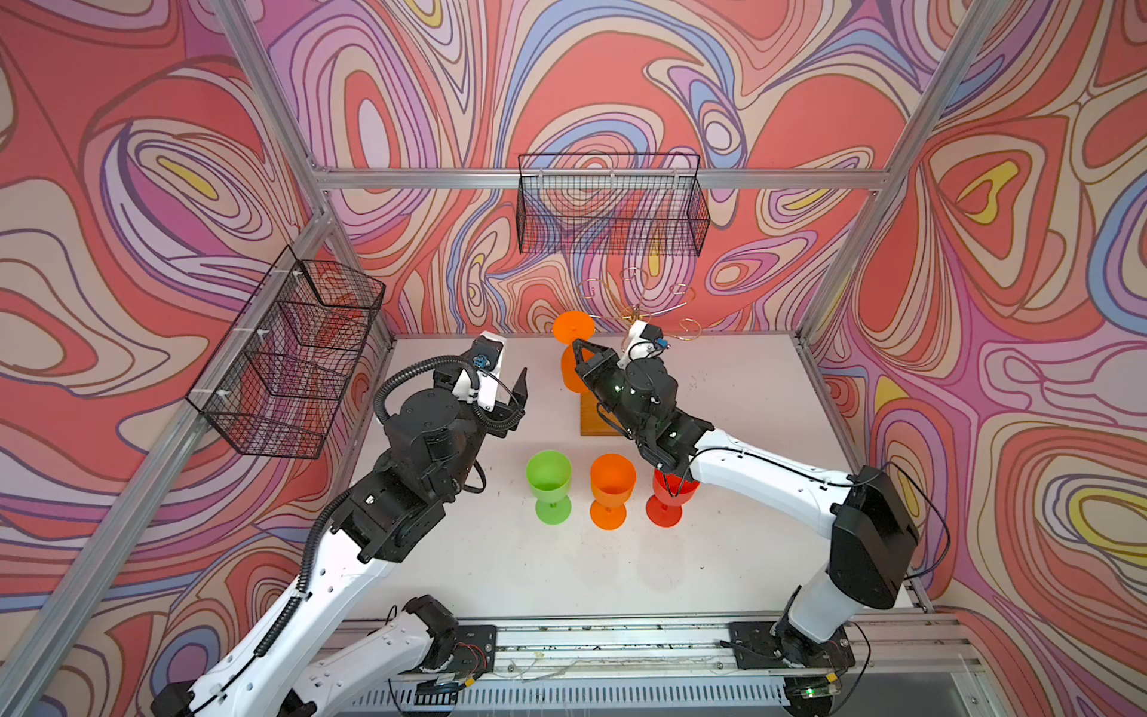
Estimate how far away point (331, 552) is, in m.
0.418
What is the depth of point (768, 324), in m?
1.290
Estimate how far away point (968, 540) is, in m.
0.756
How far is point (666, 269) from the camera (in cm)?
113.9
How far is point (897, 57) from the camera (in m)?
0.792
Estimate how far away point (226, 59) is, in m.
0.732
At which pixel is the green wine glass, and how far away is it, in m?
(549, 471), 0.839 m
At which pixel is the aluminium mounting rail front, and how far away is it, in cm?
(619, 668), 73.6 cm
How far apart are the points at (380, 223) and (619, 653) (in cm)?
101.6
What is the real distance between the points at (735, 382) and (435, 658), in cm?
89.0
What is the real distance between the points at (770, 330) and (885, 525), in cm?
90.3
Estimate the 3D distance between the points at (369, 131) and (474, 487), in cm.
75.9
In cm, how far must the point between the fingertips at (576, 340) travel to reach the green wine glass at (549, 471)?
26.4
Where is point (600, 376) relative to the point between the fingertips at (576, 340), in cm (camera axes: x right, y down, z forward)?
3.7, 6.2, -7.9
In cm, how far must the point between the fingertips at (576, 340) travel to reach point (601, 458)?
22.3
